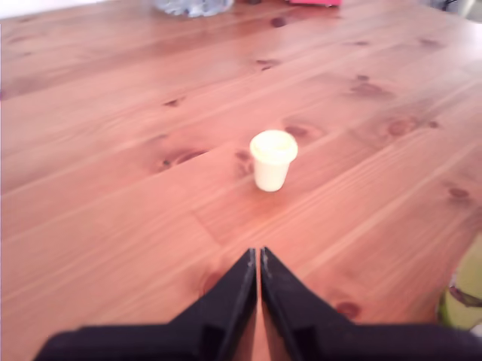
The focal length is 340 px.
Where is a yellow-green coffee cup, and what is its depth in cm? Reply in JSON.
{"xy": [464, 295], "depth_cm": 18.4}
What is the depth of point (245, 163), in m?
0.31
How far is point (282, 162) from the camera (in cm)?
25.3
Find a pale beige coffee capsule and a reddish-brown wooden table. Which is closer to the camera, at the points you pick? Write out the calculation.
Pale beige coffee capsule: pixel (273, 160), depth ≈ 25.3 cm
Reddish-brown wooden table: pixel (113, 188), depth ≈ 27.8 cm
Comparison: 25.3 < 27.8
Closer: pale beige coffee capsule
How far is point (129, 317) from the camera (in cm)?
20.4
